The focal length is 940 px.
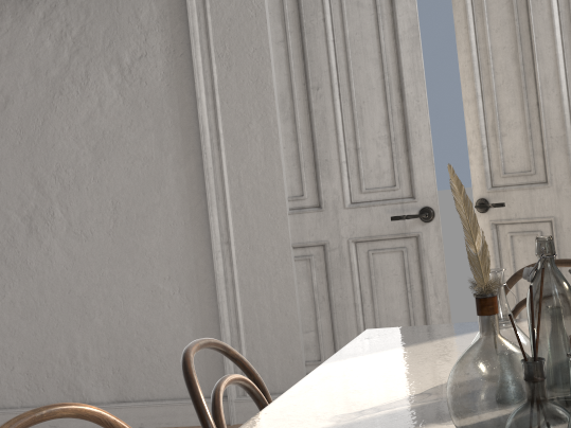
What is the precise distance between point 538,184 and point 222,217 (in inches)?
64.9

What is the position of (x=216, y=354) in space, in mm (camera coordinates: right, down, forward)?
(-355, 733, 5056)

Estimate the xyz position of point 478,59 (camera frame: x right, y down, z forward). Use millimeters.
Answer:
(1022, -818, 4887)

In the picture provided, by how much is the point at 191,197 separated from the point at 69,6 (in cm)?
126

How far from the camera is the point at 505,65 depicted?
4.78m

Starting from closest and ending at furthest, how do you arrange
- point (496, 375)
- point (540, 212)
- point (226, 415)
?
1. point (496, 375)
2. point (540, 212)
3. point (226, 415)

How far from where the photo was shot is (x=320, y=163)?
4822 millimetres

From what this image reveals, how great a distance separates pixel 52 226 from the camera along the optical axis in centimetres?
532

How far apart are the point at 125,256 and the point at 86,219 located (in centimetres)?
30

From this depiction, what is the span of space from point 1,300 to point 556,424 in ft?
15.2

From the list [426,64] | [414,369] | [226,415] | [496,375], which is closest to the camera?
[496,375]

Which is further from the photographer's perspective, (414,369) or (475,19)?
(475,19)

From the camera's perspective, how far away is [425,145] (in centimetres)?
464

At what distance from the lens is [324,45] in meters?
4.77

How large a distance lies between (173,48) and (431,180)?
61.1 inches

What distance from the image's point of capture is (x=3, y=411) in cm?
547

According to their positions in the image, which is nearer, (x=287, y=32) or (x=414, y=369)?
(x=414, y=369)

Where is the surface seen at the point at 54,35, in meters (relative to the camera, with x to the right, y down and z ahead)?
(-1.26, -0.98, 5.25)

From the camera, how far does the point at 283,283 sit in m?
4.91

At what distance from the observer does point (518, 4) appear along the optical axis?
15.4ft

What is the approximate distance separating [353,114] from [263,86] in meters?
0.50

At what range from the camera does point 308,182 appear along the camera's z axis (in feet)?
16.0

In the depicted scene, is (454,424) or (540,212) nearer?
(454,424)
